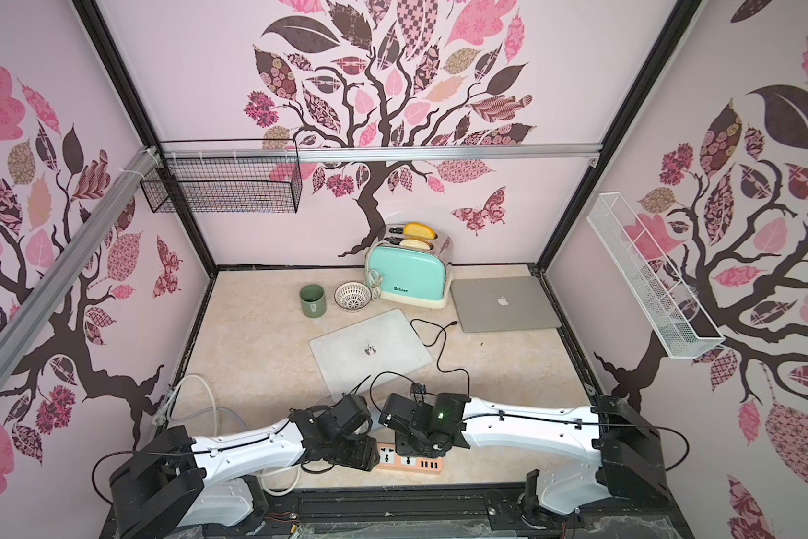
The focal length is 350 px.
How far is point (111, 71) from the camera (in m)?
0.764
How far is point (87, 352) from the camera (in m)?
0.718
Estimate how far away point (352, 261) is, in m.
1.247
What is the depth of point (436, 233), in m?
1.065
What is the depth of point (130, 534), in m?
0.406
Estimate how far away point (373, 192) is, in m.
1.067
